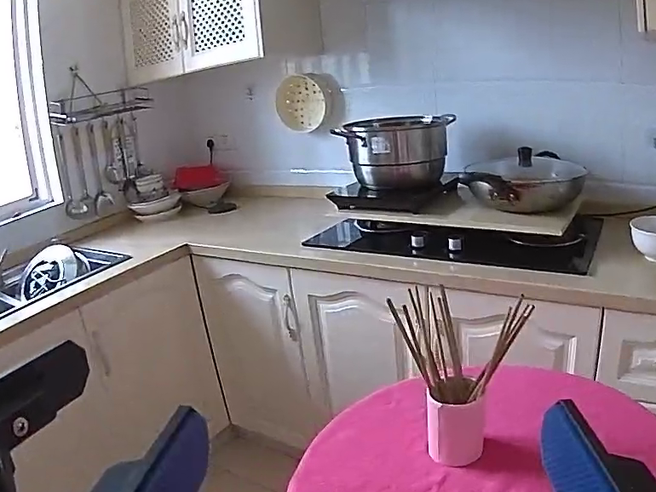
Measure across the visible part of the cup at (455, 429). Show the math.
Physical span: about 8.1 cm
Opposite edges: (426, 428), (484, 431)
Apparent span = sqrt((484 - 426)^2 + (431 - 428)^2) = 58 px
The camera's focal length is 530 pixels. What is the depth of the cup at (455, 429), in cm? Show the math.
Distance = focal length * physical span / apparent span = 530 * 8.1 / 58 = 74.0 cm
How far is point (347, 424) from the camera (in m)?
0.81
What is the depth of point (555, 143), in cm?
147.0
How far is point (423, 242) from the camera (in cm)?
129.6
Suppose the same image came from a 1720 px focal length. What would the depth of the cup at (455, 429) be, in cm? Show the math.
Distance = focal length * physical span / apparent span = 1720 * 8.1 / 58 = 240.2 cm
